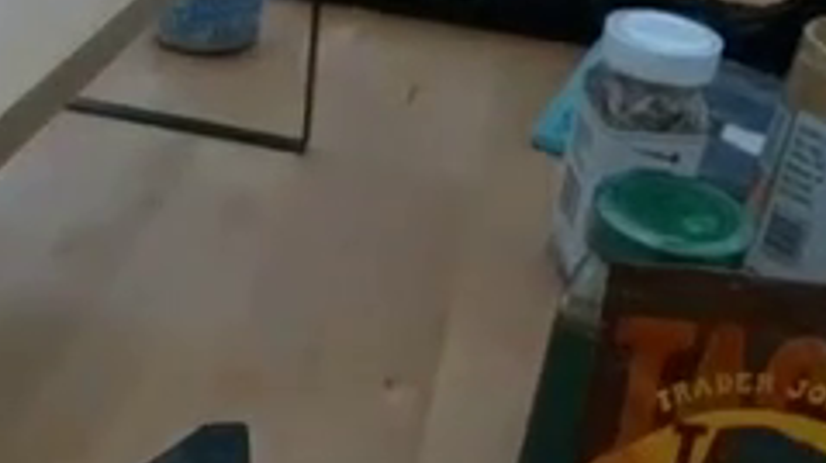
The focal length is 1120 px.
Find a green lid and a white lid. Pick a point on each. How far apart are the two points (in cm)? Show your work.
Green lid: at (668, 219), depth ≈ 30.1 cm
White lid: at (661, 50), depth ≈ 40.5 cm
Gap in the image plane ≈ 7.2 cm
Depth gap = 40.5 - 30.1 = 10.4 cm
Distance = √(gap in the image plane² + depth gap²) = √(7.2² + 10.4²) = 12.6 cm
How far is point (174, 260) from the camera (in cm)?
44.9
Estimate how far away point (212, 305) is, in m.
0.43
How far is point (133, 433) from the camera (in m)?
0.37
